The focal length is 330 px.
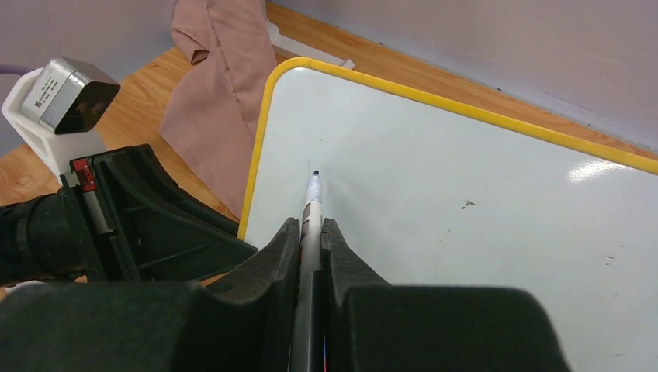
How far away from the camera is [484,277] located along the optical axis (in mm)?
190

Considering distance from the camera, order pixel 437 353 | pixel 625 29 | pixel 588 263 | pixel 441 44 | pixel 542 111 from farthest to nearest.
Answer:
1. pixel 441 44
2. pixel 542 111
3. pixel 625 29
4. pixel 588 263
5. pixel 437 353

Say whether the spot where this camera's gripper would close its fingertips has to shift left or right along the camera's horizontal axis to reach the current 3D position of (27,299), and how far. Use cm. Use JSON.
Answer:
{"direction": "left", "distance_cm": 2.4}

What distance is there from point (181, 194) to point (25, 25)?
43.1 cm

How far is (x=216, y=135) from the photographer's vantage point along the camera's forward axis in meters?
0.479

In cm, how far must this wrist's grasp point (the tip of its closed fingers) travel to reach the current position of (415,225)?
7.7

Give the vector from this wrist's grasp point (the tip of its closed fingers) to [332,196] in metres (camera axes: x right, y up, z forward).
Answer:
(0.010, 0.012, 0.064)

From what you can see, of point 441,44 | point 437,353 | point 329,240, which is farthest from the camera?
point 441,44

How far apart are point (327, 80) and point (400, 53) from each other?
0.457 metres

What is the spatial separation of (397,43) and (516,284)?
0.530 m

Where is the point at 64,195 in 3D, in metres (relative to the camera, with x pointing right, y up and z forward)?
(-0.158, -0.007, 0.199)

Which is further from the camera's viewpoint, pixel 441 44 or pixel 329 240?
pixel 441 44

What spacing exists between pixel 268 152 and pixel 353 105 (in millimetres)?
66

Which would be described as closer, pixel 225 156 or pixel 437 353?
pixel 437 353

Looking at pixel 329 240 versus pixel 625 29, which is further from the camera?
pixel 625 29

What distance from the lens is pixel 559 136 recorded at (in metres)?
0.161

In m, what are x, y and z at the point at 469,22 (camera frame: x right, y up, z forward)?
(0.223, 0.253, 0.515)

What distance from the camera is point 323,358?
8.6 centimetres

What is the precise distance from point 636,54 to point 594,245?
41.9 cm

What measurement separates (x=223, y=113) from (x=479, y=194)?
421 mm

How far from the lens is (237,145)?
0.468 meters

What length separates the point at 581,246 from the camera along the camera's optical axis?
16.7cm

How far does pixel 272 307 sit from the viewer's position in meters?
0.071

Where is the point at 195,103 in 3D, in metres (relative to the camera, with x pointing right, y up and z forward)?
(-0.199, 0.123, 0.505)

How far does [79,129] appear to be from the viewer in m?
0.216

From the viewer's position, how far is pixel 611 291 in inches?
6.57

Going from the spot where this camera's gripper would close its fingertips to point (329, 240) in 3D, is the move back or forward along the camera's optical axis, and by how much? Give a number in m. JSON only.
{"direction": "back", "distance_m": 0.036}
